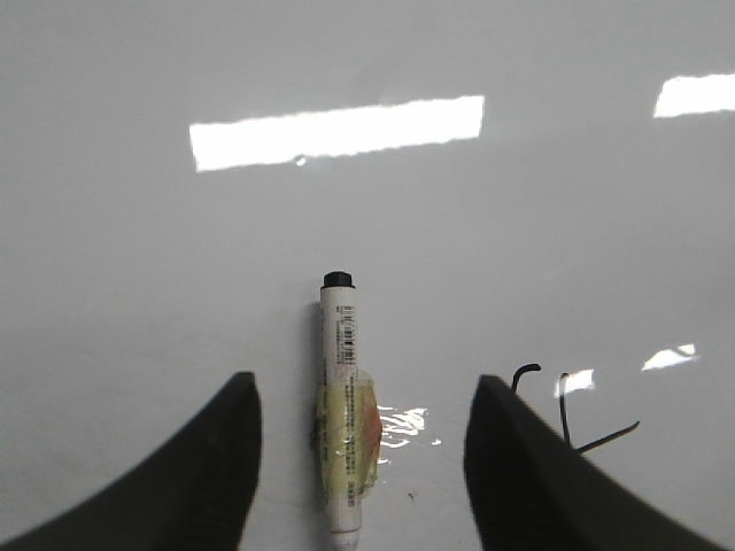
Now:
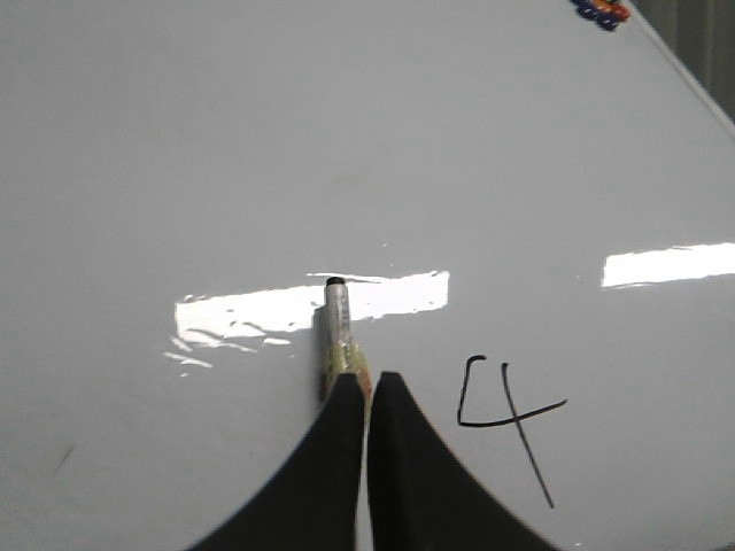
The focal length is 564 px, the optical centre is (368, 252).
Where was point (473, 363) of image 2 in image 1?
[523, 375]
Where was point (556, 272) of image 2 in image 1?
[648, 233]
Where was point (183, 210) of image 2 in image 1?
[117, 159]
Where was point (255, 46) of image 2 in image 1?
out of view
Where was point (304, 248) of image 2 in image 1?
[297, 212]
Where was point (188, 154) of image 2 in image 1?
[123, 61]
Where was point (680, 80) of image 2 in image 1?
out of view
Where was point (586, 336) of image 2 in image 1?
[677, 329]
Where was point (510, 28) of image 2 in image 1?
out of view
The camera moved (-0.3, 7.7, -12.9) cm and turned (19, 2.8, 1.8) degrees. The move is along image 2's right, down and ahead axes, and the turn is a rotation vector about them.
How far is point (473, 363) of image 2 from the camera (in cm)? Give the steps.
Same point in image 1: (523, 375)
Lens distortion: small
Corrected for the turn = (523, 375) rotated by (-19, -2.8, -1.8) degrees = (520, 586)
Parallax in y = 586 - 363 = 223 px
Pixels from centre = 586 - 252 = 334 px
Depth = (focal length · move down - pixels from centre · move ahead) / parallax = (564 · 7.7 - 334 · (-12.9)) / 223 = (4342.8 - (-4308.6)) / 223 = 8651.4 / 223 = 38.8 cm
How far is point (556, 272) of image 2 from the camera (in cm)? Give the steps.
Same point in image 1: (648, 233)
Lens distortion: small
Corrected for the turn = (648, 233) rotated by (-19, -2.8, -1.8) degrees = (627, 415)
Parallax in y = 415 - 272 = 143 px
Pixels from centre = 415 - 252 = 163 px
Depth = (focal length · move down - pixels from centre · move ahead) / parallax = (564 · 7.7 - 163 · (-12.9)) / 143 = (4342.8 - (-2102.7)) / 143 = 6445.5 / 143 = 45.1 cm
